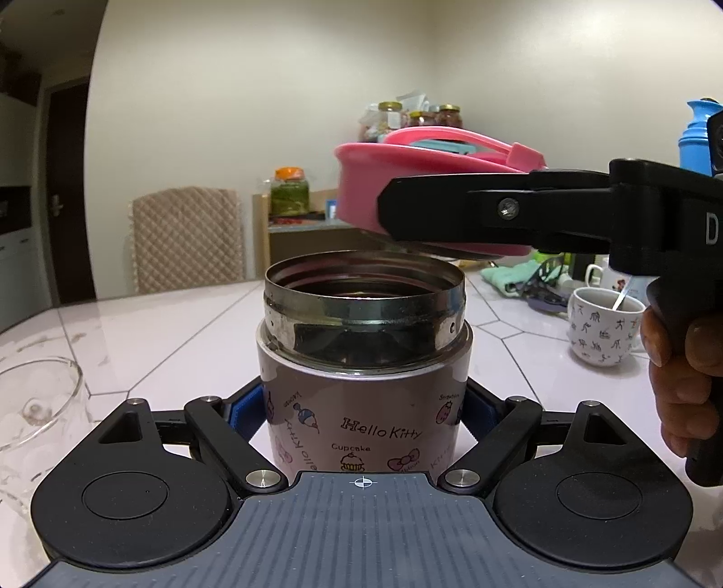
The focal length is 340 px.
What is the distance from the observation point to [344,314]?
8.6cm

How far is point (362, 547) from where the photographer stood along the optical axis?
1.72 inches

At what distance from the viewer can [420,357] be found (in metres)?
0.094

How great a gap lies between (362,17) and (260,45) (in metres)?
0.485

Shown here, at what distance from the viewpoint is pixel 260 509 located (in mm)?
51

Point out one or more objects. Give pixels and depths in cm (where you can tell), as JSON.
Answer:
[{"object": "padded chair", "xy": [185, 240], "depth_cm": 103.3}, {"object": "clear glass bowl", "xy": [32, 407]}, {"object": "Hello Kitty food jar", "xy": [362, 398], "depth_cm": 8.9}, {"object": "patterned mug", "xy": [601, 326], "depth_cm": 26.1}, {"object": "green cloth", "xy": [511, 276], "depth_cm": 50.5}, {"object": "pale tiled table", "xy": [158, 335], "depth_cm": 35.6}]

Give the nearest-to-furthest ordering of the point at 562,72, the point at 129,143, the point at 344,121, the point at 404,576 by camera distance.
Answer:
the point at 404,576
the point at 562,72
the point at 129,143
the point at 344,121

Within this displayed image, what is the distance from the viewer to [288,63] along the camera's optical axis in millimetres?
1105

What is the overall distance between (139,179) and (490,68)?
1.419m

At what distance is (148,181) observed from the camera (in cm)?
103.9

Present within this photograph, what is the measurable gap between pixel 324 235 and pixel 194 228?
492 mm

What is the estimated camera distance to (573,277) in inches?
18.42

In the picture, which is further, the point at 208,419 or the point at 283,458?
the point at 283,458

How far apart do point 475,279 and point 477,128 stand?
2.967ft

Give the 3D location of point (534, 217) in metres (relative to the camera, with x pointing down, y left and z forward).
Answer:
(-0.017, -0.036, 0.064)

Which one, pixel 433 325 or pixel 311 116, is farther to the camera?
pixel 311 116

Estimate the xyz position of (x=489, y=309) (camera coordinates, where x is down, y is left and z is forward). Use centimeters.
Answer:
(1.4, -17.4, 45.1)

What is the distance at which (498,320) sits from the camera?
41.3 centimetres
